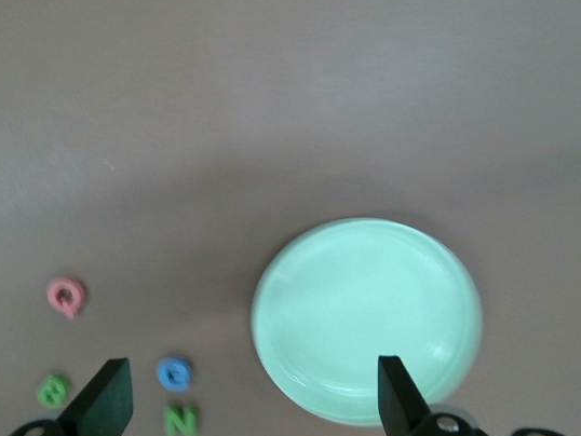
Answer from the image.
From where this photo was taken, how far away is point (329, 134)? Reply in plain English.

Maybe 366 millimetres.

please estimate depth for point (301, 250)
Reply in plain English.

373 millimetres or so.

Measure the straight-line distance from point (343, 274) to point (246, 148). Reply in plain English.

roughly 146 millimetres

What's the range from the camera to point (497, 350)? Reply in plain English.

405 millimetres.

Give the depth of point (343, 274) relative to the camera. Reply in plain English.

Its depth is about 389 millimetres.

